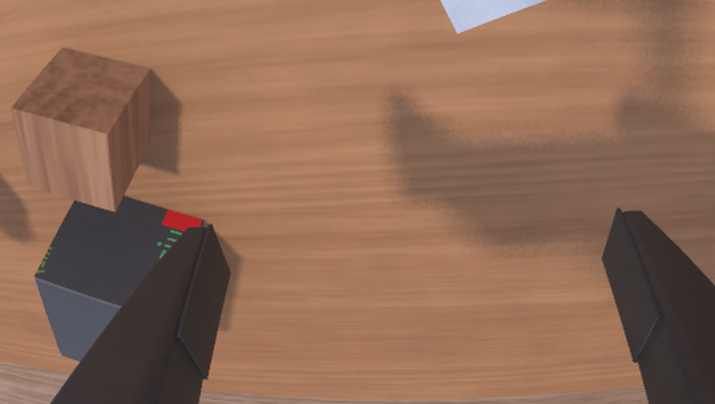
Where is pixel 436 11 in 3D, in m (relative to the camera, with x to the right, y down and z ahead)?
(0.027, -0.068, 0.192)

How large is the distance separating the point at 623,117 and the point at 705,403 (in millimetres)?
169

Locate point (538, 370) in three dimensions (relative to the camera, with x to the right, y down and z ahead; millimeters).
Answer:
(125, 120, 375)

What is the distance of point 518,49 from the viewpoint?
0.20 meters

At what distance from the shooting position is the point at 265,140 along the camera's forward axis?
9.64 inches

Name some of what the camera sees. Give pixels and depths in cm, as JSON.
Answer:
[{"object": "box", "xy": [101, 266], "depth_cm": 25.1}]

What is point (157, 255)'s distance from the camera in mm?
265

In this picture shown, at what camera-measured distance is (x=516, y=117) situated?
22.2cm

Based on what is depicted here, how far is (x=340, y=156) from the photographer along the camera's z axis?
247 mm

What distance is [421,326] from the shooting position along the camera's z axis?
1.119ft

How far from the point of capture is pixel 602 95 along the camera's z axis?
0.685 ft

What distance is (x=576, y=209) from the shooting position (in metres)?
0.26
